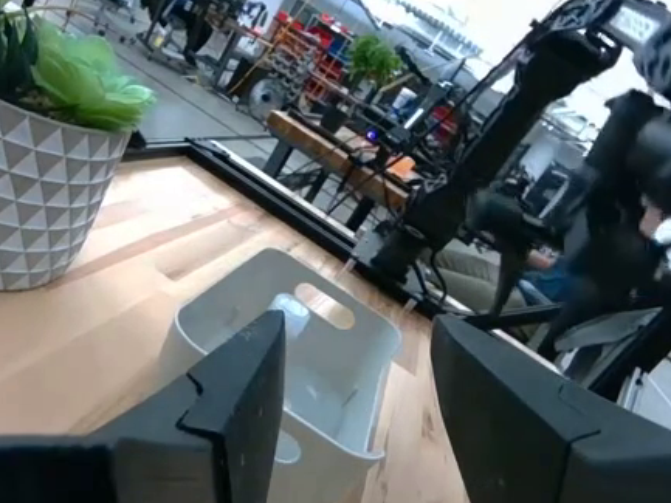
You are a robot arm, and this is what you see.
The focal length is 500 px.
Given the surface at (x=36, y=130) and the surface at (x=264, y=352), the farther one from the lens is the surface at (x=36, y=130).
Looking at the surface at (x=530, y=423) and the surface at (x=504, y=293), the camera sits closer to the surface at (x=530, y=423).
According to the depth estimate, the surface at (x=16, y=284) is 0.33 m from the camera.
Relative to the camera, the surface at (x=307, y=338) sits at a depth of 0.44 m.
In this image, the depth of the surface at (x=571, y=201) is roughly 0.43 m.
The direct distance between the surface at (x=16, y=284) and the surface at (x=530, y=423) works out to 0.35 m.
